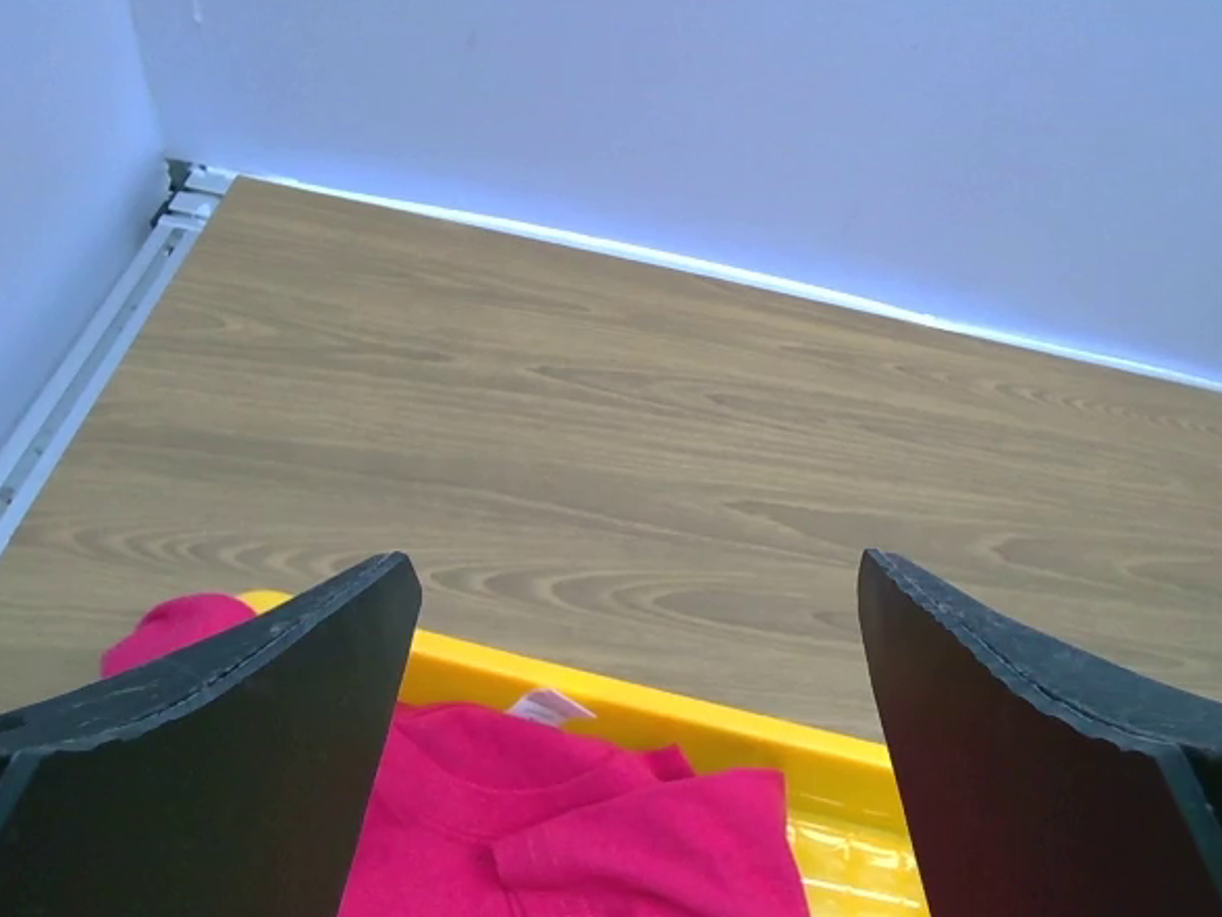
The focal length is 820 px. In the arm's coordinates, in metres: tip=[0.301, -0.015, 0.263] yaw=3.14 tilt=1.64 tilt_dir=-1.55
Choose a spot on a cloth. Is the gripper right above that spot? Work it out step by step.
Cloth: at (522, 843)
Spot straight below the gripper: (507, 906)
Offset right in the picture ~ 0.002 m
Offset up in the picture ~ 0.020 m
Picture right, in the arm's axes = (cos(yaw), sin(yaw)) = (cos(3.14), sin(3.14)) = (-1.000, 0.002)
Picture up, in the arm's axes = (-sin(yaw), cos(yaw)) = (-0.002, -1.000)
Move = offset right * picture right + offset up * picture up = 0.002 * (-1.000, 0.002) + 0.020 * (-0.002, -1.000) = (-0.002, -0.020) m
Target = tip + move = (0.301, -0.015) + (-0.002, -0.020) = (0.299, -0.035) m
Length of the move = sqrt((-0.002)**2 + (-0.020)**2) = 0.02010 m
Lined up (within 0.02 m)? 0.02010 >= 0.02, so no
